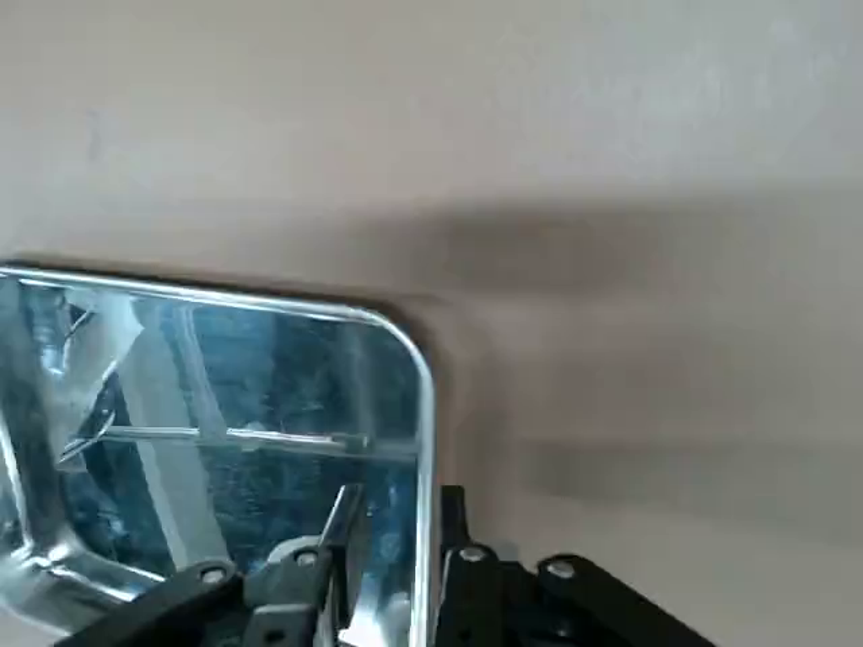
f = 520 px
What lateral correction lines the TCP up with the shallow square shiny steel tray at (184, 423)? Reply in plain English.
I need to move sideways to line up with the shallow square shiny steel tray at (184, 423), and the move is 4.1 in to the left.
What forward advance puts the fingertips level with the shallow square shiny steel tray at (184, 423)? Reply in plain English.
In the pointing direction, the distance still to close between the jaws and the shallow square shiny steel tray at (184, 423) is 3.1 in.
